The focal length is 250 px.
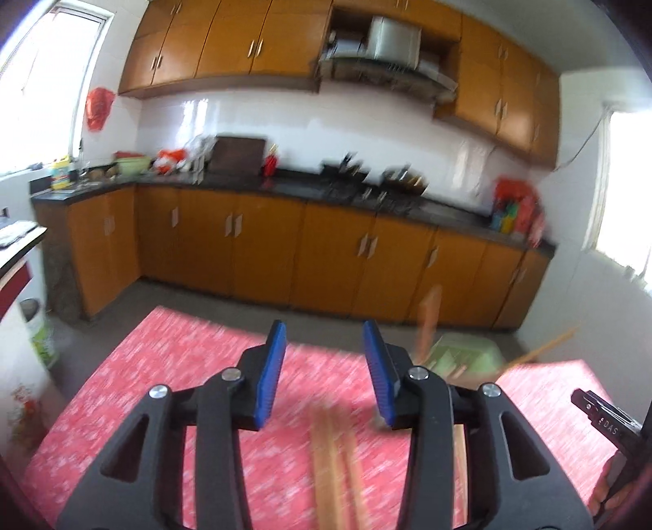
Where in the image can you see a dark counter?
[285, 184]

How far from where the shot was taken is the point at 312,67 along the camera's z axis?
1152mm

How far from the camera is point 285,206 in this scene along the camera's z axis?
130.0 centimetres

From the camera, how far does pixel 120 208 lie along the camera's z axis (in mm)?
1139

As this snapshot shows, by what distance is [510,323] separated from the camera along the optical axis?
160.4cm

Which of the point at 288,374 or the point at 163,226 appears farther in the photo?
the point at 163,226

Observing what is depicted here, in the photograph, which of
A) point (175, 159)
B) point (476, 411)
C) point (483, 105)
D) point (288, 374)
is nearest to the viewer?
point (476, 411)

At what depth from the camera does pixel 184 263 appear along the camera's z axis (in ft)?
4.73

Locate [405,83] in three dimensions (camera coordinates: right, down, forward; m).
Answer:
(0.520, -1.181, 1.247)

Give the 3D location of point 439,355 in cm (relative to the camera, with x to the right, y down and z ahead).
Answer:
(15.0, 11.7, 29.1)

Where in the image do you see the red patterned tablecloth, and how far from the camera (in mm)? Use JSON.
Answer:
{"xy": [163, 367], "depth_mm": 313}

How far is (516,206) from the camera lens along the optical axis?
5.102 feet

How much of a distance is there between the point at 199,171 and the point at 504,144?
2362mm

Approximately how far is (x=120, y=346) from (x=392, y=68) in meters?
1.68

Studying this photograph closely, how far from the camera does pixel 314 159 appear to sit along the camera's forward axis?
5.647ft

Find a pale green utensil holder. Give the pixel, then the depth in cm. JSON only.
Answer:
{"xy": [464, 359], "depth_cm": 27.8}

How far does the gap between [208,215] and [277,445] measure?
1330 millimetres

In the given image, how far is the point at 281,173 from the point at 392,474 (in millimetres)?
1831

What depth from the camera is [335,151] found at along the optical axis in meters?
1.70

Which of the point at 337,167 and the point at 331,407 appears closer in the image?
the point at 331,407
